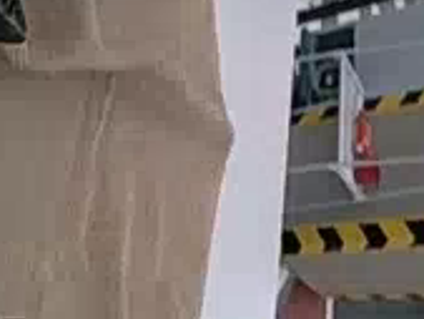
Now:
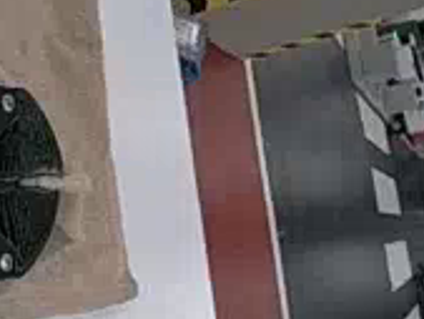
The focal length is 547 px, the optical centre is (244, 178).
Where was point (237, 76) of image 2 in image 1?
[316, 311]
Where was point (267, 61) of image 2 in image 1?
[348, 304]
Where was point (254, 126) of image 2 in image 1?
out of view
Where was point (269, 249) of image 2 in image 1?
out of view
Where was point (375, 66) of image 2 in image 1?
out of view
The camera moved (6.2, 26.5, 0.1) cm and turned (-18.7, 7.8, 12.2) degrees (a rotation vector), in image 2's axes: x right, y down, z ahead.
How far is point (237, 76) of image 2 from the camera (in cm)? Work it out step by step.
In image 1: (316, 311)
Lens distortion: small
Without the rotation = (316, 311) rotated by (18.7, -7.8, -12.2) degrees = (247, 121)
Disparity in y = 121 − 76 = 45 px
Pixels from centre = 121 − 178 = -57 px
Depth = (focal length × move down − pixels from centre × move ahead) / disparity = (547 × 26.5 − (-57) × 0.1) / 45 = (14495.5 − (-5.7)) / 45 = 14501.2 / 45 = 322.2 cm
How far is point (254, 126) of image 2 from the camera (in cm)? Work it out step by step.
In image 1: out of view, so can't triangulate
Depth ≈ 330.6 cm
